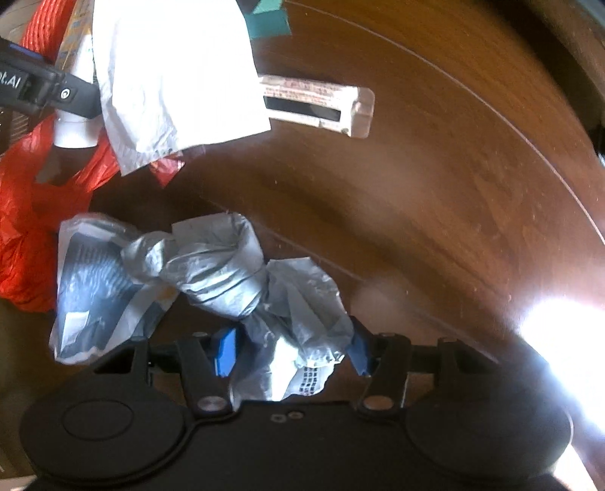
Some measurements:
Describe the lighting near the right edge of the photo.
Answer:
There is a very bright, washed-out glare on the surface there.
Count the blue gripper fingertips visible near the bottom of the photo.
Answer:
Two blue fingertips are visible.
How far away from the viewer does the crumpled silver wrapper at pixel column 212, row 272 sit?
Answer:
roughly 119 millimeters
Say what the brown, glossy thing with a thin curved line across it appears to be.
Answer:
It appears to be a polished wooden tabletop.
